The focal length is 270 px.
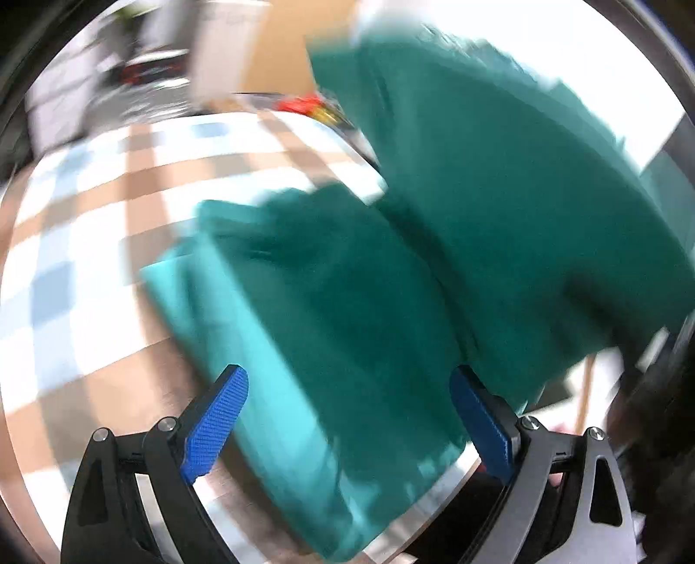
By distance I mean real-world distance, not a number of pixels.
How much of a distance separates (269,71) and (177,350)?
6.425 feet

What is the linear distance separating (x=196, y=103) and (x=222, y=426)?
136.0 centimetres

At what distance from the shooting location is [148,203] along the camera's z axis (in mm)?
199

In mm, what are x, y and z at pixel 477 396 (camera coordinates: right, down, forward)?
(47, 37, 86)

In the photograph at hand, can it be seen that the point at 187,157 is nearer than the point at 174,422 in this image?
No

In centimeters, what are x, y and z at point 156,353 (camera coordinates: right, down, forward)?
(-13.9, 4.3, 15.5)

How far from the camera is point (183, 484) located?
0.138 ft

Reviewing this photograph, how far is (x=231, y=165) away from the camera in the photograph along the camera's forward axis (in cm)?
27.9

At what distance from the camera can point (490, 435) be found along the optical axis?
7.1cm

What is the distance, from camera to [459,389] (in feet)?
0.33

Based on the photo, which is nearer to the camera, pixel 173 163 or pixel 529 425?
pixel 529 425

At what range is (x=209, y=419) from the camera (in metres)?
0.07

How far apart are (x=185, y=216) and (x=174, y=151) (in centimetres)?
13.4

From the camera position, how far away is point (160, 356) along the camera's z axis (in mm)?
155

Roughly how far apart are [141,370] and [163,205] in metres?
0.16

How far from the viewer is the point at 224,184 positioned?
10.07 inches

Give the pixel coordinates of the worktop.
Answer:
[87,243]

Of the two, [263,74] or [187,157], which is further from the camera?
[263,74]
